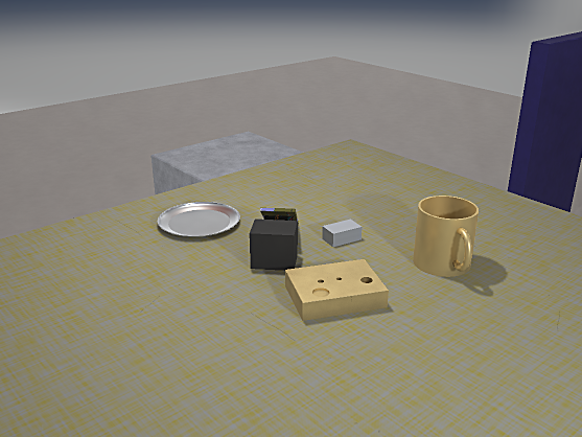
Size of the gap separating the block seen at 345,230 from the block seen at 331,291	3.8 inches
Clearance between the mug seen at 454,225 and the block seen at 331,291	3.4 inches
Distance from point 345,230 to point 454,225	7.3 inches
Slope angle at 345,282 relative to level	1°
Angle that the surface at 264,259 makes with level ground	90°
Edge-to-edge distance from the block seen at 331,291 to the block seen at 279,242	1.5 inches
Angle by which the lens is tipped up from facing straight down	65°
